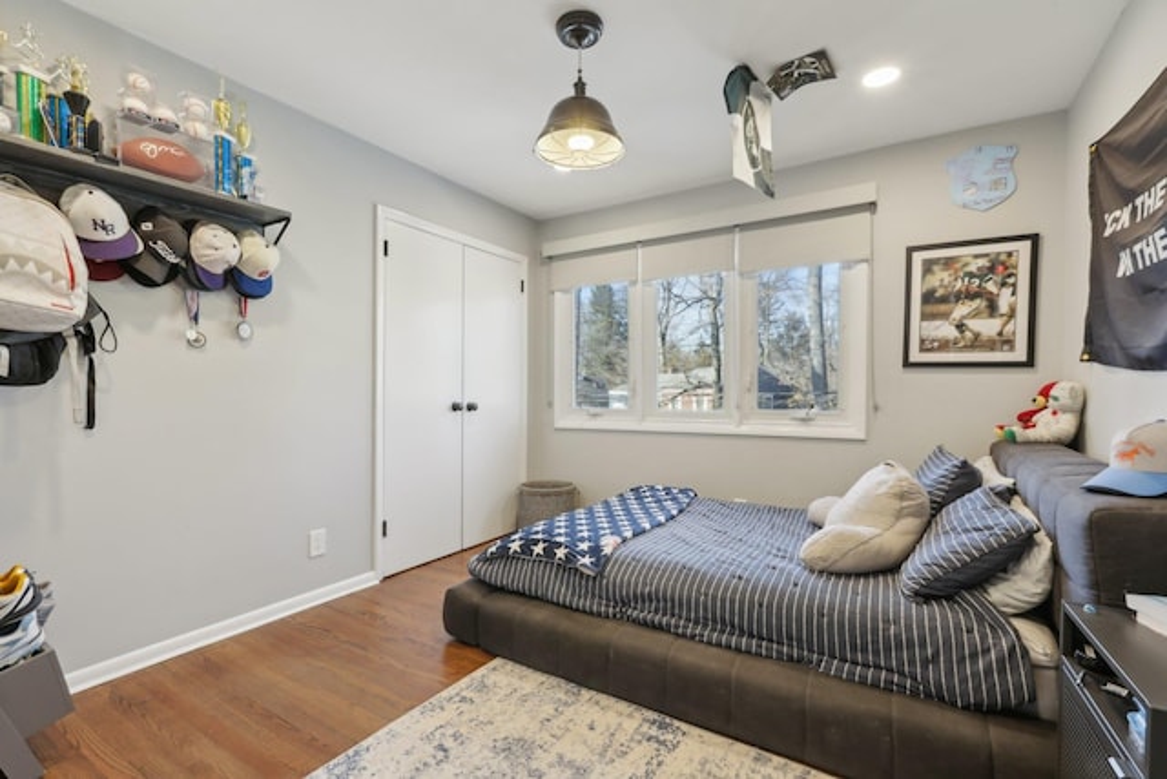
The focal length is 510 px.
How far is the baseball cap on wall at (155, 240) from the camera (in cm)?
200.0
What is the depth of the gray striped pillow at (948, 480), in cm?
197.3
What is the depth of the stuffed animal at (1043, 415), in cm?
229.5
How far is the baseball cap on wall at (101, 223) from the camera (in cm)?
178.3
